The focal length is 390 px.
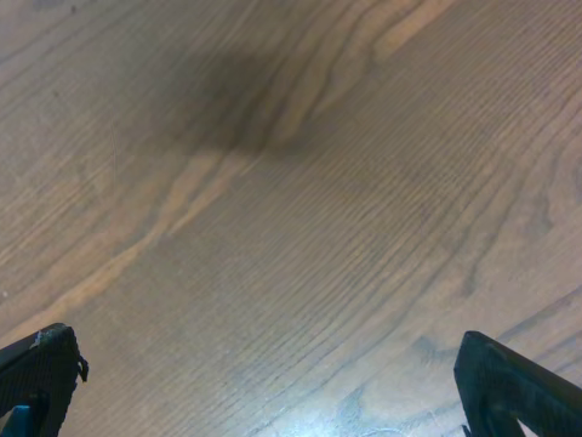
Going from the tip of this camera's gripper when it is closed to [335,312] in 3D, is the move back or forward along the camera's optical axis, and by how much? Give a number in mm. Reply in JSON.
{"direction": "forward", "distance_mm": 205}

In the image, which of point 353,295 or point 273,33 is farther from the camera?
point 273,33

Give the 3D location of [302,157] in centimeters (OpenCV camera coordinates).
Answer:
(0.9, -4.9, 31.9)

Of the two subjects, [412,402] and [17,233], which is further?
[17,233]

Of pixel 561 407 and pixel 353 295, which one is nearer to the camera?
pixel 561 407

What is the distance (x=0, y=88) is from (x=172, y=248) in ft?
0.769

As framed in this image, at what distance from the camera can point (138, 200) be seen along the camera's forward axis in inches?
12.75

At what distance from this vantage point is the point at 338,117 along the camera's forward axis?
322mm

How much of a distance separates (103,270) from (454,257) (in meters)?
0.277

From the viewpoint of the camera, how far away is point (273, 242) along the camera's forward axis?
0.311m

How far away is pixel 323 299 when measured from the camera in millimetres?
302

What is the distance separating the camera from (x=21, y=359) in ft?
0.250

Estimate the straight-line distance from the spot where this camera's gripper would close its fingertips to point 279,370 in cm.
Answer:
21.7

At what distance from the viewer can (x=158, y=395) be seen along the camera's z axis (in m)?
0.299

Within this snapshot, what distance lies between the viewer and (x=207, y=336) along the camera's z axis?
0.304 m

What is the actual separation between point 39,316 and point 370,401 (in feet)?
0.902

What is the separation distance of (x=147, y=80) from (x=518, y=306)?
1.138ft

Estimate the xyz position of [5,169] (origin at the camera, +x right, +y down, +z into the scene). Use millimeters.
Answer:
(-260, -45, 337)

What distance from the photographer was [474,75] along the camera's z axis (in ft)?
1.046

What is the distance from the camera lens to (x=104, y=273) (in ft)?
1.038

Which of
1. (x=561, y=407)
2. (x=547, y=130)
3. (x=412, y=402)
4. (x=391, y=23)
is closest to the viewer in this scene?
(x=561, y=407)

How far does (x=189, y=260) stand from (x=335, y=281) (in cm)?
11.6

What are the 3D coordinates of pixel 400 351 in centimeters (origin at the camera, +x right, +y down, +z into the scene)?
(7.9, 9.7, 29.3)

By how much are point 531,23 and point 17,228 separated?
1.509ft

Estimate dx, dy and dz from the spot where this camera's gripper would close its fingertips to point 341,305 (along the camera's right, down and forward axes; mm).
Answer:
(45, 31, 206)

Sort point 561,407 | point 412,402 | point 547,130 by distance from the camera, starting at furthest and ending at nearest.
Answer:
point 547,130, point 412,402, point 561,407

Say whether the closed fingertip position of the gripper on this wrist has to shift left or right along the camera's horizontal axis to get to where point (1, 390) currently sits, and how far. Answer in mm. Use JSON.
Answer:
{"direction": "left", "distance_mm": 47}
